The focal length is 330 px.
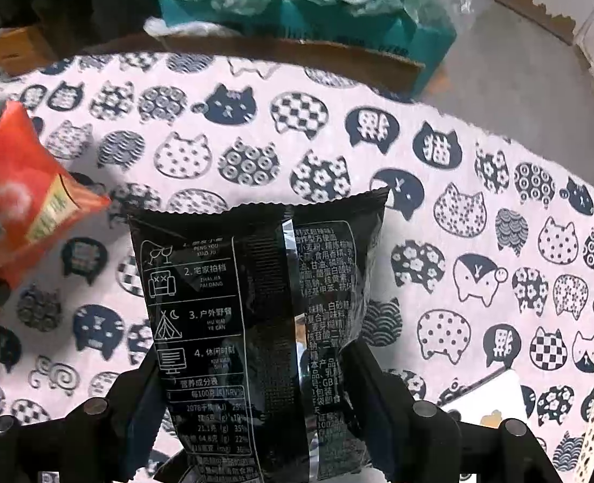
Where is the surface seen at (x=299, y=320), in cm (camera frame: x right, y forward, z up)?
(0.1, 9.0, -2.2)

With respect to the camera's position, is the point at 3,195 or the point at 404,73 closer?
the point at 3,195

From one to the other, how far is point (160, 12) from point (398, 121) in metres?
0.339

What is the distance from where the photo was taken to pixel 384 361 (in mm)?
200

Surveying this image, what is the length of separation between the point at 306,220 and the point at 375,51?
34.0cm

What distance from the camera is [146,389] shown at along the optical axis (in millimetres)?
78

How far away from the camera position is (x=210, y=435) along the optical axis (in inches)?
3.38

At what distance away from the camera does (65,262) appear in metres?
0.195

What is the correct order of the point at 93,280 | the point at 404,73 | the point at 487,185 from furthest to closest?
the point at 404,73
the point at 487,185
the point at 93,280

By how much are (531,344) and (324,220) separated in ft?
0.708

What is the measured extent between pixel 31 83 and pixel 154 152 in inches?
6.94

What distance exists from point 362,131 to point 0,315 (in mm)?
303

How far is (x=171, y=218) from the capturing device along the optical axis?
0.096 m

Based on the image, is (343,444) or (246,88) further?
(246,88)

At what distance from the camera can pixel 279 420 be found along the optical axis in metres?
0.087

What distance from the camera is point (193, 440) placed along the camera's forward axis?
0.281 ft

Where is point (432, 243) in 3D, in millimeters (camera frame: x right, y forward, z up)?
(95, 220, -1)

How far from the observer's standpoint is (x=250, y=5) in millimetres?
247

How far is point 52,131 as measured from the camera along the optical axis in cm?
21.2

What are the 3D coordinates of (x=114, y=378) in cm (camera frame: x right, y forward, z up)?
(-11.8, 18.0, -8.9)

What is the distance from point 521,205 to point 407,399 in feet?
0.718

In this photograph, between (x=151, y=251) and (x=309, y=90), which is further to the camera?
(x=309, y=90)

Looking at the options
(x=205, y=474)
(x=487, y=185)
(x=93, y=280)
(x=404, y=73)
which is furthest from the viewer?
(x=404, y=73)
